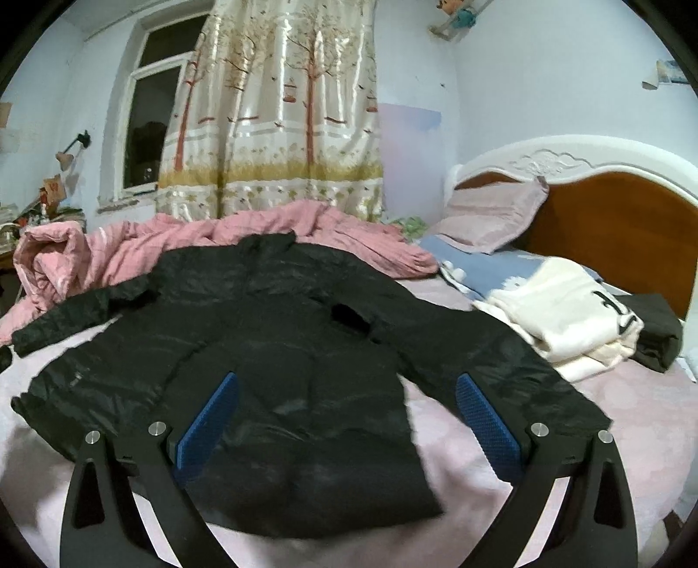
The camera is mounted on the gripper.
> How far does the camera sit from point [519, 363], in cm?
Somewhere near 27.1 centimetres.
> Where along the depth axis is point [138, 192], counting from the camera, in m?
1.205 metres, roughly.
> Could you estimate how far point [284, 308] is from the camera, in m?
Depth: 0.514 metres.
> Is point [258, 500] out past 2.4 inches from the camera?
Yes.
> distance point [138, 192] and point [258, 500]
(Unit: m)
About 1.817 metres apart.
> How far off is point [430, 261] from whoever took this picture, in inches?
28.6 inches from the camera.
